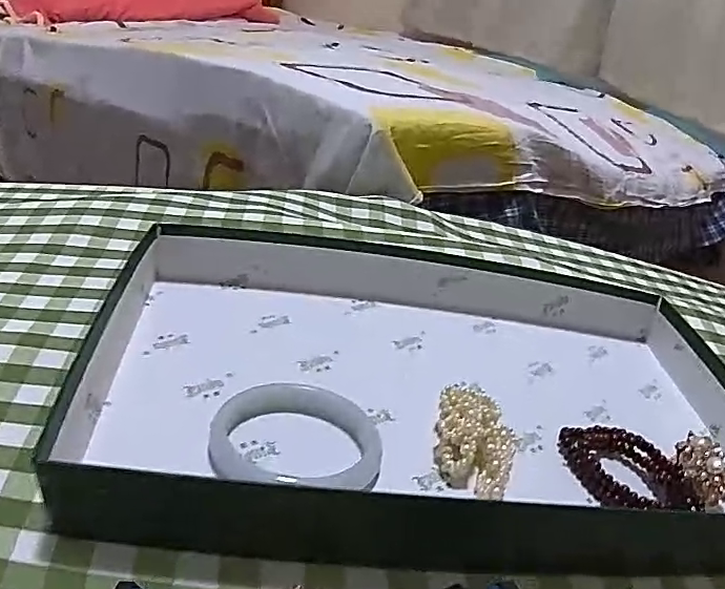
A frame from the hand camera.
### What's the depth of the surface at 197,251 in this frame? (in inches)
14.5 inches

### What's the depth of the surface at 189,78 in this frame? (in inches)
32.1 inches

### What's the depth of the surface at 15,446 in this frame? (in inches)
9.0 inches

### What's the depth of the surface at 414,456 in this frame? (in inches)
10.4 inches

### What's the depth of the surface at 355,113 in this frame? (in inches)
24.9 inches

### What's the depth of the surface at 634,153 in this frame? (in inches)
47.0 inches

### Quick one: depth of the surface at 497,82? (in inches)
53.3 inches

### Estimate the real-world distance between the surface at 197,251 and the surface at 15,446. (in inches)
6.7 inches

